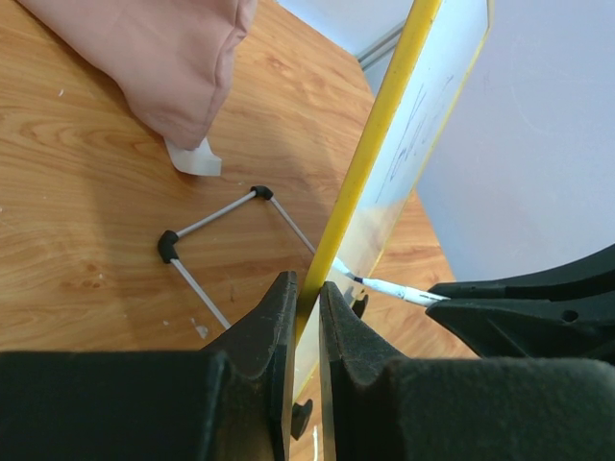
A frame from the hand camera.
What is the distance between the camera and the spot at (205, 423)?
0.031 m

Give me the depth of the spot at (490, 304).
0.253 m

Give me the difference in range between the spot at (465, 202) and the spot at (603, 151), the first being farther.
0.125 m

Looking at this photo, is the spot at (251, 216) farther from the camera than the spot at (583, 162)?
no

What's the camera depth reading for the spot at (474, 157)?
0.835 m

